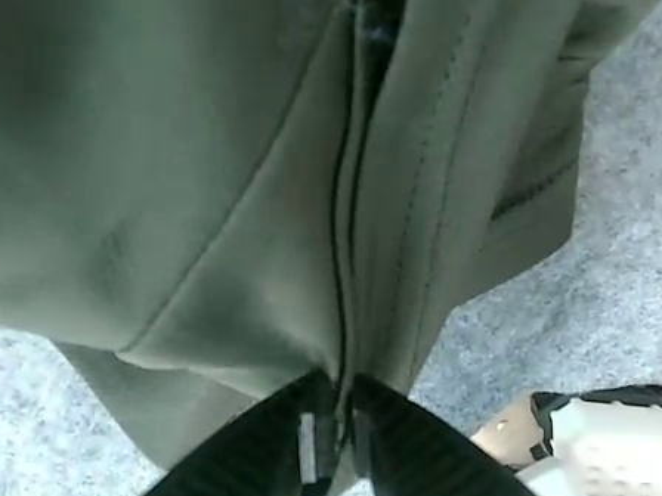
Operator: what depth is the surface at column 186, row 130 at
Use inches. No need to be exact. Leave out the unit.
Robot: 5
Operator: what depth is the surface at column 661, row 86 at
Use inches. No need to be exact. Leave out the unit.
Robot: 6
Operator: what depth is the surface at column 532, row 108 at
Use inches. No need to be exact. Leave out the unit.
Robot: 5
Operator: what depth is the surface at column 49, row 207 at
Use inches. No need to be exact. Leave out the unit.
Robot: 5
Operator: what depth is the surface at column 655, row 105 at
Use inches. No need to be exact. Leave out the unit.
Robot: 6
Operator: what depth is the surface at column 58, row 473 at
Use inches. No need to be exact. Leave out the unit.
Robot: 7
